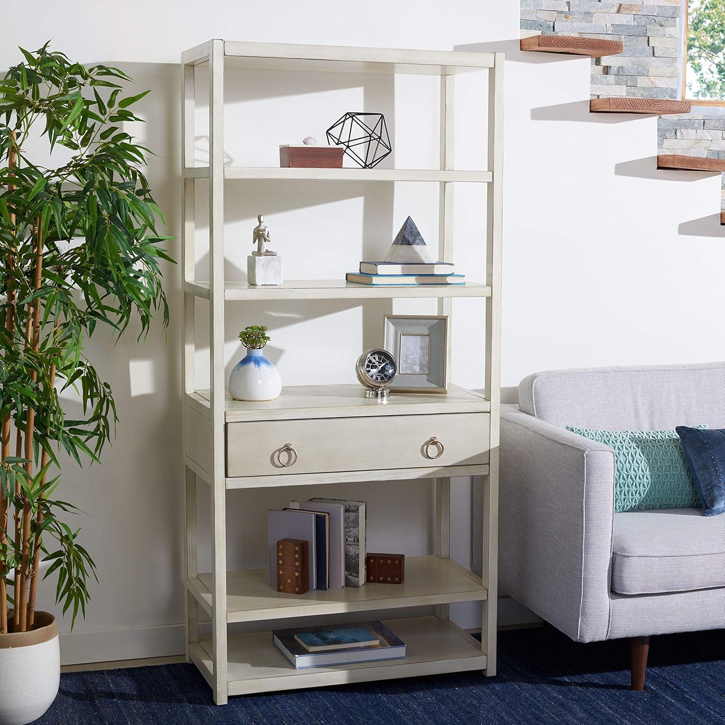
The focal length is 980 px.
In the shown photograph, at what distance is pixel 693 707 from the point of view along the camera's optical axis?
8.55 feet

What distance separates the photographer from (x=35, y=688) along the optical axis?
8.04 ft

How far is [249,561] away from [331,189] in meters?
1.18

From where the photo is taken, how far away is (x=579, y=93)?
3.23 meters

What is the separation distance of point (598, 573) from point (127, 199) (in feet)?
4.98

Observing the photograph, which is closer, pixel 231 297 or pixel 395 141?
pixel 231 297

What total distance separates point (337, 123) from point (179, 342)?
79 cm

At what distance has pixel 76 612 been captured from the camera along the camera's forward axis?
2.53 m

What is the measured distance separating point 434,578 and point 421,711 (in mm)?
440

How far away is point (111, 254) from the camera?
227 cm

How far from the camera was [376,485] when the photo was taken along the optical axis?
3.13m

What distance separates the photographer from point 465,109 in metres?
3.09

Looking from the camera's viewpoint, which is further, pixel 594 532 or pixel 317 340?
pixel 317 340

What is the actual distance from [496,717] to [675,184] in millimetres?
1892

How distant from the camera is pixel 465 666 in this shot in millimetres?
2801

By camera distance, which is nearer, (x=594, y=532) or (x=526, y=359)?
(x=594, y=532)

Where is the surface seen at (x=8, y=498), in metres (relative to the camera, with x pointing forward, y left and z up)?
(2.40, 0.86, -0.33)

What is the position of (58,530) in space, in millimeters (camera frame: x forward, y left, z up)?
(2529, 783, -434)

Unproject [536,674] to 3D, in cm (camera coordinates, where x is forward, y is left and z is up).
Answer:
(284, -50, -90)

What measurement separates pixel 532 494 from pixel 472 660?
51 cm

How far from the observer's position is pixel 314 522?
2793 mm
